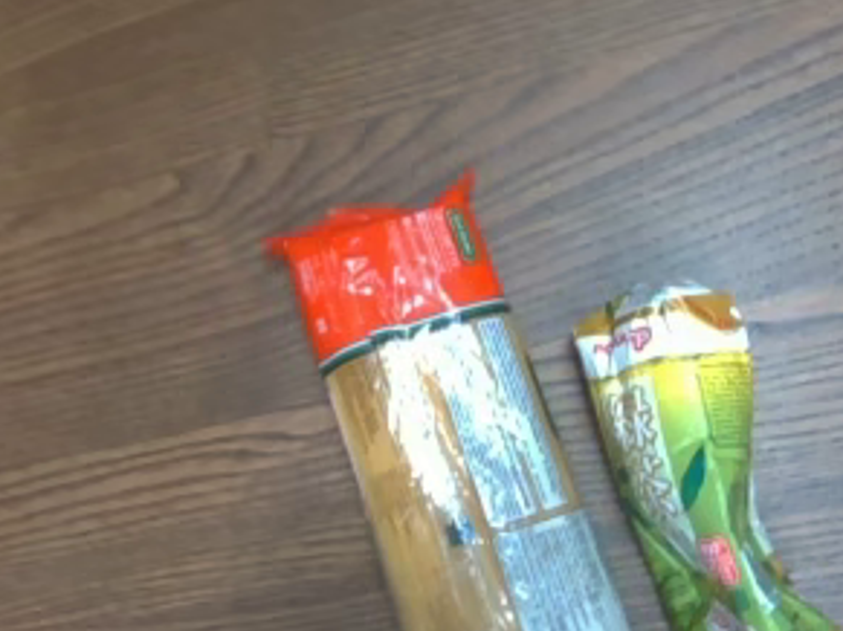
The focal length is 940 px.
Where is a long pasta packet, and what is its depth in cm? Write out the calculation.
Position in the image: (511, 609)
Endpoints: (368, 510), (557, 445)
Size in pixels = sqrt((557 - 368)^2 + (510 - 445)^2) = 200 px
Physical size ≈ 7.7 cm
Distance from the camera = focal length * physical size / size in pixels = 940 * 7.7 / 200 = 36.2 cm
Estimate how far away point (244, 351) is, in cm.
42.4
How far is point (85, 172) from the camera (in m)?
0.47
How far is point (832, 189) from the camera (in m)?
0.39
